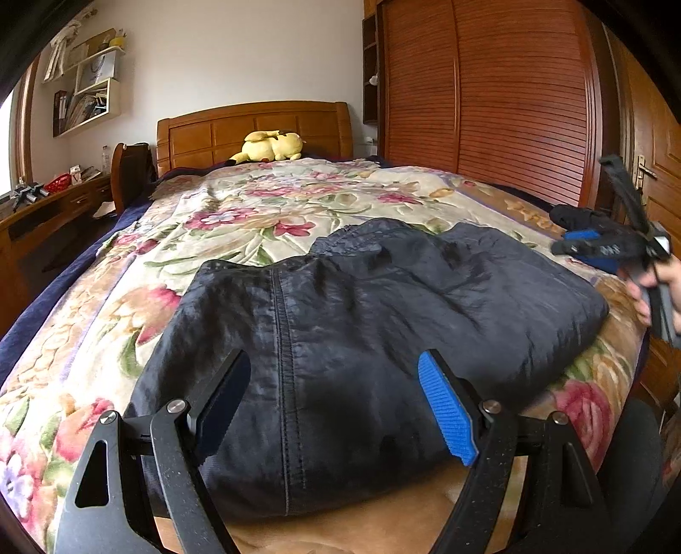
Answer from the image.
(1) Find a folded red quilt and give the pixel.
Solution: not in frame
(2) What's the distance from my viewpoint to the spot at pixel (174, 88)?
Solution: about 1148 mm
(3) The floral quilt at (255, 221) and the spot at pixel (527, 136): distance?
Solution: about 983 mm
